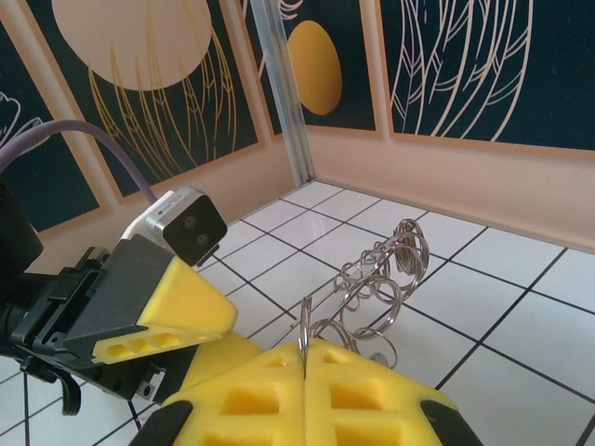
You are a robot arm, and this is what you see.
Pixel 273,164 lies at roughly 33.9 inches from the camera.
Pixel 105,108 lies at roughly 24.9 inches from the camera.
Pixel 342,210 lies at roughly 26.7 inches from the camera.
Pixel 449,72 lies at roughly 20.3 inches from the camera.
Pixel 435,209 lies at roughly 24.3 inches from the camera.
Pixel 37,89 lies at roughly 22.5 inches from the camera.
